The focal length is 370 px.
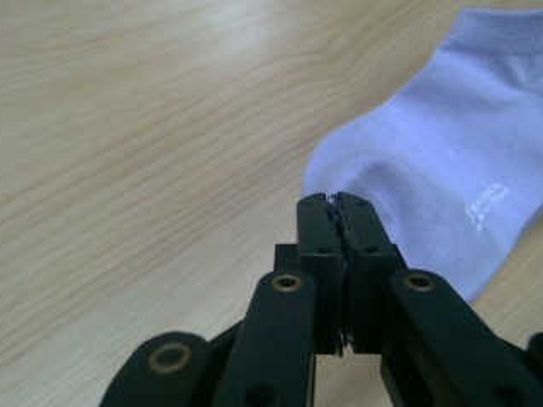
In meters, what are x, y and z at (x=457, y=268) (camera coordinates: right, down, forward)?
(0.063, 0.022, 0.122)

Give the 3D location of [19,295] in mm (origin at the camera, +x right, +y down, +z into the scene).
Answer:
(-114, 42, 173)

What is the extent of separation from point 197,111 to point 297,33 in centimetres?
9.8

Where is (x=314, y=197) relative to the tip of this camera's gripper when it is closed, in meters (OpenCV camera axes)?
(-0.004, -0.009, -0.006)

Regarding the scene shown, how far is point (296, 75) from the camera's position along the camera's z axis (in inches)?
9.53

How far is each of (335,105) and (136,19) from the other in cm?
15.3

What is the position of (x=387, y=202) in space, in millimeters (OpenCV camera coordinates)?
(39, 0, 120)

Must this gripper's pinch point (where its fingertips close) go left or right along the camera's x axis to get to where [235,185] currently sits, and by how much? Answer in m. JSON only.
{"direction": "left", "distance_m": 0.036}

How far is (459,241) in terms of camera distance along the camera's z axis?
0.12 meters

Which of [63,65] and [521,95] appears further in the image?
[63,65]

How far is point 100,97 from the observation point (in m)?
0.23

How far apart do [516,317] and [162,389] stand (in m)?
0.18

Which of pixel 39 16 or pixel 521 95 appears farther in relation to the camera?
pixel 39 16

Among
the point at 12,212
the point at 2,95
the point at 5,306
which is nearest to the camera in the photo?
the point at 5,306

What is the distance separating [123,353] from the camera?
16.3 centimetres

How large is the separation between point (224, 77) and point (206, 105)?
0.03 meters

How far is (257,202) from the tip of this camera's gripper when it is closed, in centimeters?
8.9

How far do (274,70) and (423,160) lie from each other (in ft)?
0.43

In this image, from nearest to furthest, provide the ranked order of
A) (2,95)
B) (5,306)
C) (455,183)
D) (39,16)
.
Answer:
1. (455,183)
2. (5,306)
3. (2,95)
4. (39,16)

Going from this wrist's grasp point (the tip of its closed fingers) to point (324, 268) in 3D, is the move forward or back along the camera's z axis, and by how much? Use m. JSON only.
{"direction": "back", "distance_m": 0.035}

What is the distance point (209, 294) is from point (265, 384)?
0.13 m

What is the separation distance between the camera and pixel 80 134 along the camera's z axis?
215mm

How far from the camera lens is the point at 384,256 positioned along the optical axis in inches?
2.96

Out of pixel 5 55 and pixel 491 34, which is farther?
pixel 5 55

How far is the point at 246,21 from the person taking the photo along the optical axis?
0.27 m

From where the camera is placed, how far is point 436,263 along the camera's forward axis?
11.9cm

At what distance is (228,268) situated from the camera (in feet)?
0.59
